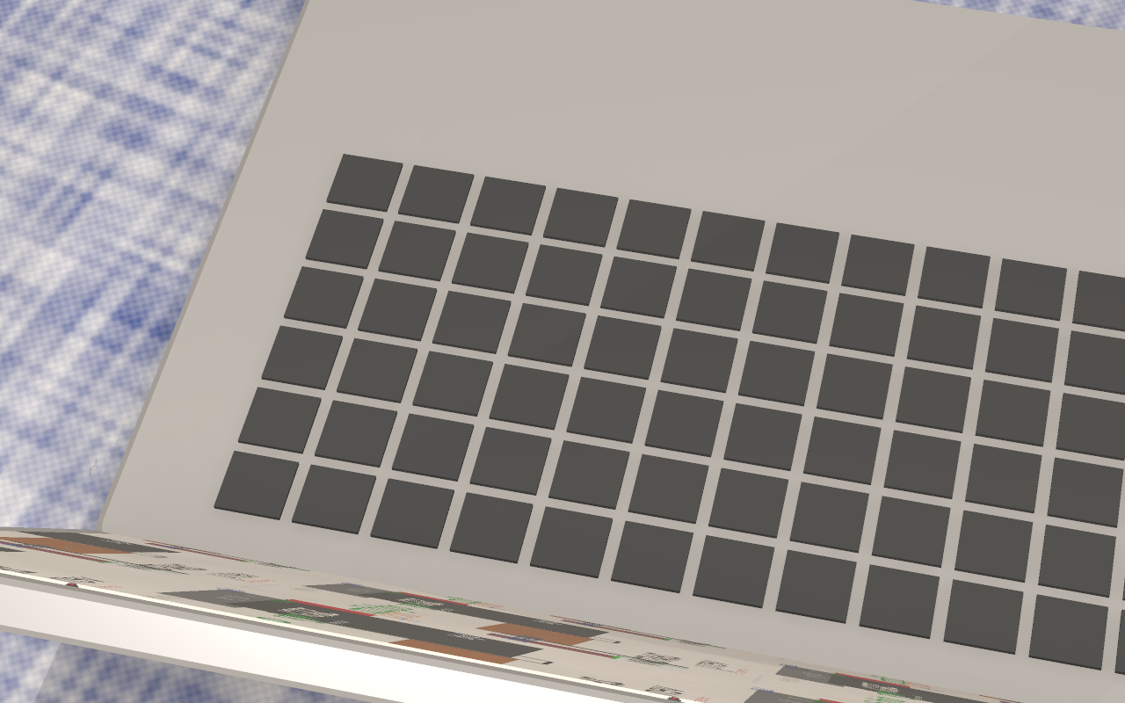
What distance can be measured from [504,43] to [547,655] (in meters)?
0.29

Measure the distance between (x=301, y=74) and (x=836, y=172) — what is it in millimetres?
145

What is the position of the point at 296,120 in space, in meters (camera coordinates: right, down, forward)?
(-0.070, -0.061, 0.643)

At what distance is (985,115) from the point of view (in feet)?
2.10

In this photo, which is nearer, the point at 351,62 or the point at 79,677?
the point at 79,677

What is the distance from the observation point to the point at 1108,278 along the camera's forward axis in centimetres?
60.4

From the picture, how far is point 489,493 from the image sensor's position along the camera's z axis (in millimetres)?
573

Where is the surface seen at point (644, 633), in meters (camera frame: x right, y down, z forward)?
(0.018, 0.062, 0.537)

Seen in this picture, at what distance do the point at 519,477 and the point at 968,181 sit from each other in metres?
0.14

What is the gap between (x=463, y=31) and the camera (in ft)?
2.17

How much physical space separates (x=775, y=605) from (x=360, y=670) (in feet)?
0.68

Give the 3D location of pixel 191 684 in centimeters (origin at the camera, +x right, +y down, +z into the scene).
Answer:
(-8.5, 7.6, 55.8)

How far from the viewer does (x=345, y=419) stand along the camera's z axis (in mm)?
585

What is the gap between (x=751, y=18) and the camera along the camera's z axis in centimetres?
66.1

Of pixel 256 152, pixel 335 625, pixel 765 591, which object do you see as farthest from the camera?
pixel 256 152

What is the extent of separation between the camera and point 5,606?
14.55 inches

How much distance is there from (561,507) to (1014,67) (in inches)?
7.17

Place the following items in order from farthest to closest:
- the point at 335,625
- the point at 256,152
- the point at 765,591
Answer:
1. the point at 256,152
2. the point at 765,591
3. the point at 335,625

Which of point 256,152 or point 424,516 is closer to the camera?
point 424,516

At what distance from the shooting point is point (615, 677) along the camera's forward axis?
0.38 m

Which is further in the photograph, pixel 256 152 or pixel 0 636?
pixel 256 152

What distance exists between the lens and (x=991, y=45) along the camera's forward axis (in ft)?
2.14

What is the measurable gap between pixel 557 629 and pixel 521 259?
0.15 m
